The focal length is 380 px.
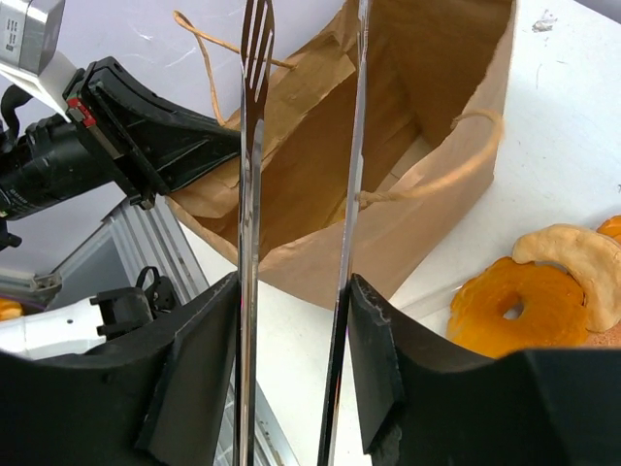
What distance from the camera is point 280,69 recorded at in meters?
0.334

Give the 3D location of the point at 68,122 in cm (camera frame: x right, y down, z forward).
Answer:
(-17.7, -8.4, 27.4)

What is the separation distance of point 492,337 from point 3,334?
0.558 meters

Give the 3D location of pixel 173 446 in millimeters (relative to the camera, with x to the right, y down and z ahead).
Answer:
(-28, 43, 77)

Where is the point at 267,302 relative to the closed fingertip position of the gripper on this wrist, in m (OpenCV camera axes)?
(-0.061, 0.083, 0.443)

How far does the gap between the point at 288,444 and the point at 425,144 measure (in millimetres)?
452

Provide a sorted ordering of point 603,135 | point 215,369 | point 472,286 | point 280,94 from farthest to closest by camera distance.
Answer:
1. point 603,135
2. point 472,286
3. point 280,94
4. point 215,369

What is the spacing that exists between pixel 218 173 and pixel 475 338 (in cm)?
30.5

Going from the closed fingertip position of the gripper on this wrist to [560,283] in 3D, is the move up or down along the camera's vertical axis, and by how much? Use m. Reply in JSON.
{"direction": "down", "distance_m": 0.029}

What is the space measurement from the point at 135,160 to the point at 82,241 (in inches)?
24.91

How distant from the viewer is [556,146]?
0.488 metres

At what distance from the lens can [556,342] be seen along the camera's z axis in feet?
1.144

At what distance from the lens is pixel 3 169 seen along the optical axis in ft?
0.915

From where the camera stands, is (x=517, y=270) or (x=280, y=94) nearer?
(x=280, y=94)

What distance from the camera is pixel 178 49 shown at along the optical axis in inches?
24.12

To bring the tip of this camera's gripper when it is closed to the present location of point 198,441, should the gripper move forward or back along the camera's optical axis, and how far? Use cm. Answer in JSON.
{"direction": "back", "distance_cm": 5.7}

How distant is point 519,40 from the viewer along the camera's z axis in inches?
21.69

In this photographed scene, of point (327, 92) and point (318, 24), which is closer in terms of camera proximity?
point (327, 92)

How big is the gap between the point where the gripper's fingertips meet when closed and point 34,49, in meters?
0.216

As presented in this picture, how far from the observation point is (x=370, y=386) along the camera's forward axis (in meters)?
0.094

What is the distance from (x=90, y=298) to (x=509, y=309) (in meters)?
0.527

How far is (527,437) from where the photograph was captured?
0.033 metres

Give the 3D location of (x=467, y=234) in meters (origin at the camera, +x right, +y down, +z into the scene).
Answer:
(0.207, -0.006, 0.501)

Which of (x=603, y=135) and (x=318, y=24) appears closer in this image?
(x=603, y=135)

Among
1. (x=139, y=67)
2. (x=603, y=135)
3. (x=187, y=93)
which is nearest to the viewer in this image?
(x=603, y=135)

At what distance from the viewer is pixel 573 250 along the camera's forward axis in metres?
0.376

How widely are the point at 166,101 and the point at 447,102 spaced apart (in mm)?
290
